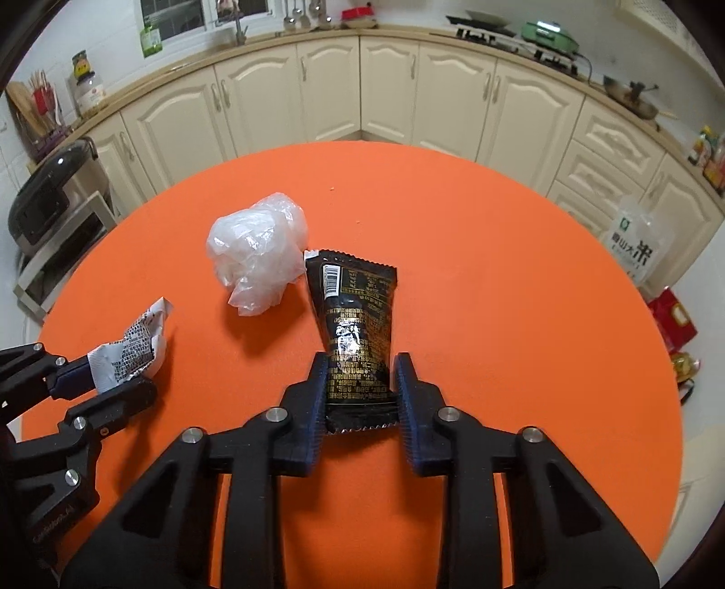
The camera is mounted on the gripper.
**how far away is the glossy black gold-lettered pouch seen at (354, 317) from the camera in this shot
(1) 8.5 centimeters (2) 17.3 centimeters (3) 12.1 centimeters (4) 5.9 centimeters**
(3) 12.1 centimeters

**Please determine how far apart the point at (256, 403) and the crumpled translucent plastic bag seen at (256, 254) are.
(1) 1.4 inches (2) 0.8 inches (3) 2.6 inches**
(3) 2.6 inches

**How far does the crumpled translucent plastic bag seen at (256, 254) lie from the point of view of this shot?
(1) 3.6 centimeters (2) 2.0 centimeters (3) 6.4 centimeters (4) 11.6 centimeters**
(4) 11.6 centimeters

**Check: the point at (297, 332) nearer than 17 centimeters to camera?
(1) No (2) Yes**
(2) Yes

